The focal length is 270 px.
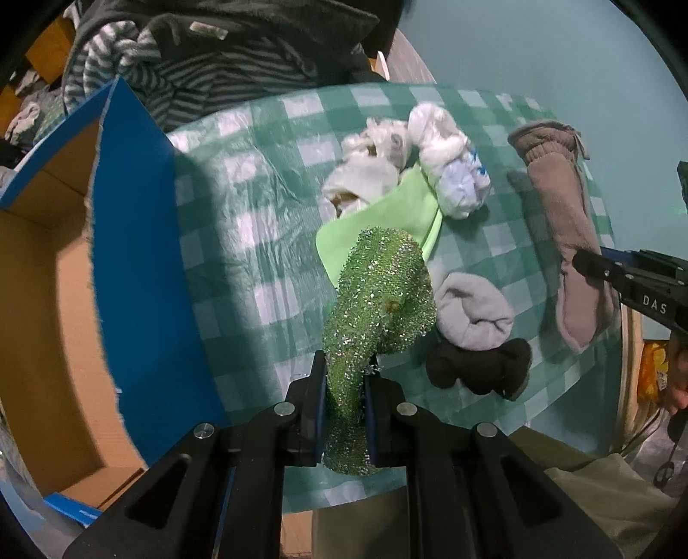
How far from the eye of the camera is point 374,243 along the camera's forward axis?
10.9 centimetres

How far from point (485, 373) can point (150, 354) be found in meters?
0.21

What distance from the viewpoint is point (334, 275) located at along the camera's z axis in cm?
18.7

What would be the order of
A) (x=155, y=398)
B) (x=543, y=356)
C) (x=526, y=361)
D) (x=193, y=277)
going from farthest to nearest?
(x=543, y=356) > (x=193, y=277) > (x=526, y=361) > (x=155, y=398)

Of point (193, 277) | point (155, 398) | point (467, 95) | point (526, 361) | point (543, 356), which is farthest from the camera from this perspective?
point (467, 95)

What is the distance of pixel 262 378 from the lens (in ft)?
0.61

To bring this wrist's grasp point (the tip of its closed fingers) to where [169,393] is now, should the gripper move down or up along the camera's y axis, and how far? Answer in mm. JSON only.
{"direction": "down", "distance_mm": 22}

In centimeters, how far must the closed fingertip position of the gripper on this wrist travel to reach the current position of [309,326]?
6.8

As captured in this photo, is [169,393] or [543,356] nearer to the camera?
[169,393]

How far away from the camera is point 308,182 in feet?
0.67

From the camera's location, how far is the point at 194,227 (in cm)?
19.2

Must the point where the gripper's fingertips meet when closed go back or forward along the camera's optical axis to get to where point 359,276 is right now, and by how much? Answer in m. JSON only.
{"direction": "back", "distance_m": 0.025}

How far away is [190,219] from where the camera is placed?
0.19 m

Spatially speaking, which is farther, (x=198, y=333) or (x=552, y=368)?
(x=552, y=368)

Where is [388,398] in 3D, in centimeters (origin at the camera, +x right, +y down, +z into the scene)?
(1.6, 3.8, 8.6)

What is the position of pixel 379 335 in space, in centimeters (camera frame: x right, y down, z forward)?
(1.4, 1.7, 9.8)

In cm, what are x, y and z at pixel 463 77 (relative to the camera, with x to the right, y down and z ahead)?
(31.3, -55.1, 46.3)

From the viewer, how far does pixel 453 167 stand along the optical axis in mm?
166

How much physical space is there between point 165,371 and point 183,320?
0.177 ft

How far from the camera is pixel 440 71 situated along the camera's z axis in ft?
1.76

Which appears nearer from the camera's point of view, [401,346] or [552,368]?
[401,346]

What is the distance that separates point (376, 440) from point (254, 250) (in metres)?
0.17

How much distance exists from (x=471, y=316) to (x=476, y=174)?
10.7 cm

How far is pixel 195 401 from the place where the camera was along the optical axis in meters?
0.14

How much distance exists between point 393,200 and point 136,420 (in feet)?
0.63

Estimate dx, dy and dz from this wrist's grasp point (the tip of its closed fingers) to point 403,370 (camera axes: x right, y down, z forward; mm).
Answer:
(48, 29, 65)

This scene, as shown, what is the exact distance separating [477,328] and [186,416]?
0.629ft
